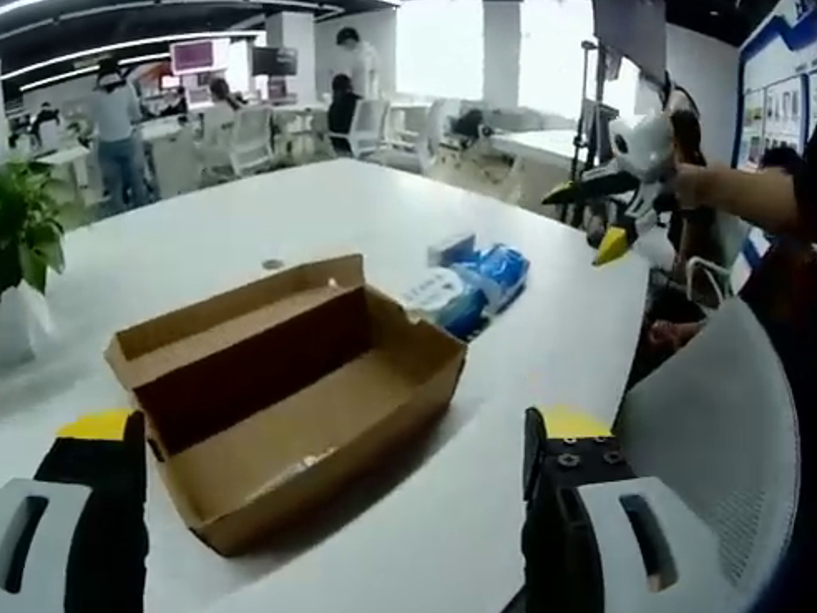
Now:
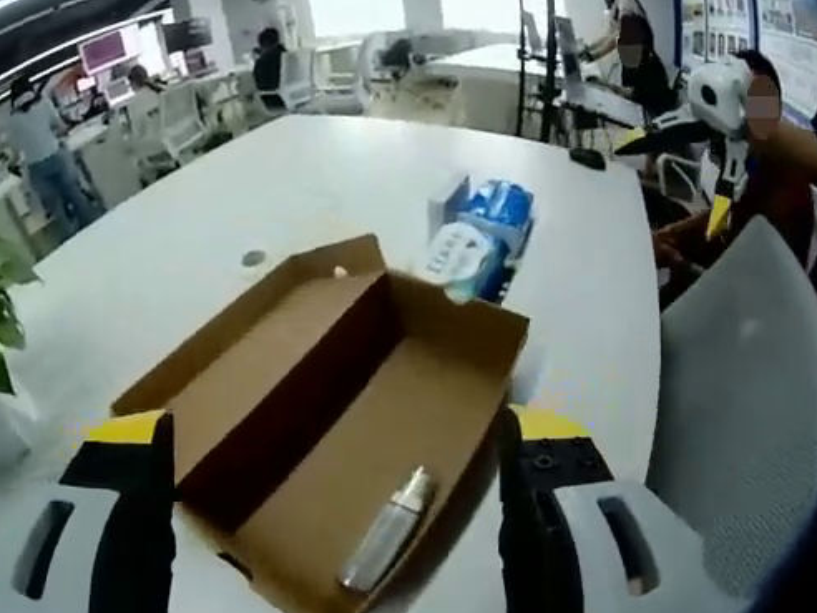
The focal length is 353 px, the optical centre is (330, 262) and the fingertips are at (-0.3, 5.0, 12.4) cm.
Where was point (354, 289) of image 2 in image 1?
[330, 294]
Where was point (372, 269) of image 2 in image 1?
[353, 283]
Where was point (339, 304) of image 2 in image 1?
[312, 302]
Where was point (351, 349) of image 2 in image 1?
[317, 339]
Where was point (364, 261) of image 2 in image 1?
[350, 276]
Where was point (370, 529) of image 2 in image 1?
[277, 477]
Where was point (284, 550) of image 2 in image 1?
[204, 477]
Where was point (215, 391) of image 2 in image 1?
[196, 350]
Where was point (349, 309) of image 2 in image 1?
[318, 306]
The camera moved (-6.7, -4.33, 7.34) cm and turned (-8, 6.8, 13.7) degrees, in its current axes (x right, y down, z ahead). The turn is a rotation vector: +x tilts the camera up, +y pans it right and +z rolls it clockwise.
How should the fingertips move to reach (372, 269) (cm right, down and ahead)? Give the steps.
In image 1: (353, 283)
Lens distortion: small
Corrected for the turn = (353, 283) rotated by (8, -6.8, -13.7) degrees = (310, 233)
Disparity in x = 310 − 372 = -62 px
Pixels from centre = 310 − 330 = -20 px
Depth = (focal length × move right − pixels from centre × move ahead) ÷ disparity = (353 × (-6.7) − (-20) × 7.34) ÷ (-62) = (-2365.1 − (-146.8)) ÷ (-62) = -2218.3 ÷ (-62) = 35.8 cm
Right of the camera = (x − centre x) × depth ÷ focal length = (372 − 330) × 35.8 ÷ 353 = 4.3 cm
Down from the camera = (y − centre y) × depth ÷ focal length = (269 − 262) × 35.8 ÷ 353 = 0.7 cm
Offset = (right, down, depth) − fingertips = (4.3, 0.7, 35.8) − (-0.3, 5.0, 12.4) = (4.6, -4.3, 23.4) cm
Between the fingers? no
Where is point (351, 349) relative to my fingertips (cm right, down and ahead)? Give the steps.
In image 1: (317, 339)
Lens distortion: small
Corrected for the turn = (317, 339) rotated by (8, -6.8, -13.7) degrees = (288, 295)
Disparity in x = 288 − 351 = -63 px
Pixels from centre = 288 − 330 = -42 px
Depth = (focal length × move right − pixels from centre × move ahead) ÷ disparity = (353 × (-6.7) − (-42) × 7.34) ÷ (-63) = (-2365.1 − (-308.28)) ÷ (-63) = -2056.82 ÷ (-63) = 32.6 cm
Right of the camera ≈ 2.0 cm
Down from the camera ≈ 8.3 cm
Offset = (right, down, depth) − fingertips = (2.0, 8.3, 32.6) − (-0.3, 5.0, 12.4) = (2.3, 3.3, 20.2) cm
Between the fingers? no
